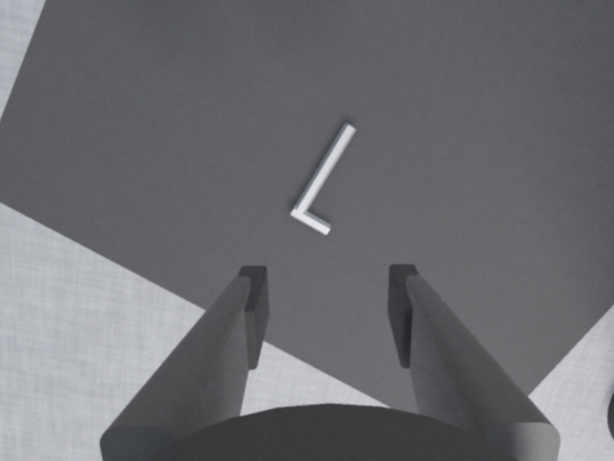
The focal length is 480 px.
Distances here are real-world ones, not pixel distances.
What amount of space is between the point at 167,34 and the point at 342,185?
0.107m

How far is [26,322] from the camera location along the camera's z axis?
10.94 inches

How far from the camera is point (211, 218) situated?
25.1cm

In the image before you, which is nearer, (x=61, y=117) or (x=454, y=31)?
(x=454, y=31)

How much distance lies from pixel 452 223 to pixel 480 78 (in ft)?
0.236

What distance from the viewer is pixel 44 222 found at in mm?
256

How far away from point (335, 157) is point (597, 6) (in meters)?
0.134

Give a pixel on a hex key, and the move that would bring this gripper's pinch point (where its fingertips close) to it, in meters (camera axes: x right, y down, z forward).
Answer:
(319, 181), offset (0.000, -0.043, 0.089)

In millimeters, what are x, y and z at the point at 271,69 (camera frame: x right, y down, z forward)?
(-16, -75, 225)

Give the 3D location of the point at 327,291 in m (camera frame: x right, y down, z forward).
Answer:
(0.012, 0.033, 0.263)

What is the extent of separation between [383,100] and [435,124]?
28mm

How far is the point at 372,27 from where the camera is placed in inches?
8.52

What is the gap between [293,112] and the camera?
231 mm

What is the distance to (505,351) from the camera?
271 millimetres

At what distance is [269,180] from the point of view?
24.3 cm

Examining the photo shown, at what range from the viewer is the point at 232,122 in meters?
0.234
